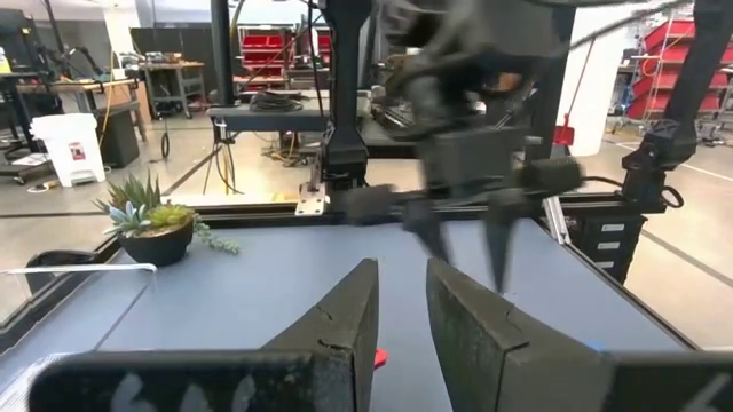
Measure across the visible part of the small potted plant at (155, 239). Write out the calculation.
True size ≈ 9.8 cm
Edges: (138, 261), (183, 206)
Size in the image = sqrt((183 - 138)^2 + (261 - 206)^2) = 71 px
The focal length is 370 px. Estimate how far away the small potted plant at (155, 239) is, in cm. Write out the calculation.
Depth = focal length * true size / size in the image = 370 * 9.8 / 71 = 51.1 cm
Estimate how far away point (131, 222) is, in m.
0.492
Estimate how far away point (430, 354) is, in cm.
38.9
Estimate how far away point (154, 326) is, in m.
0.427
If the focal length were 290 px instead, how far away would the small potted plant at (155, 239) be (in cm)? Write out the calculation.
Depth = focal length * true size / size in the image = 290 * 9.8 / 71 = 40.0 cm
